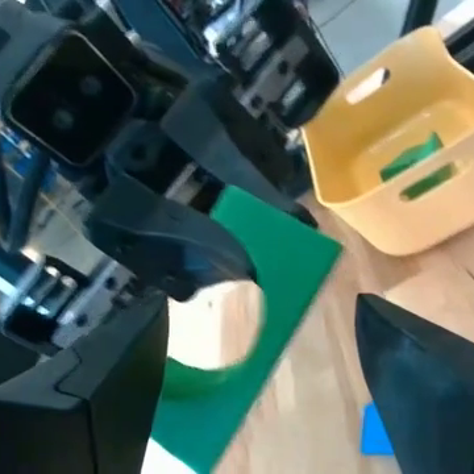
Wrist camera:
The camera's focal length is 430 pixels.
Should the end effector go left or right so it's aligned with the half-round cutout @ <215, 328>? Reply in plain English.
Compared with the jaws, the half-round cutout @ <215, 328> is off to the left.
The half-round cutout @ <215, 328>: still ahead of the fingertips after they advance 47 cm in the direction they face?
nope
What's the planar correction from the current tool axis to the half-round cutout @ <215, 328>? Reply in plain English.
Aligning the claw with the half-round cutout @ <215, 328> in the end effector's frame takes 2.4 cm left and 17.8 cm down.
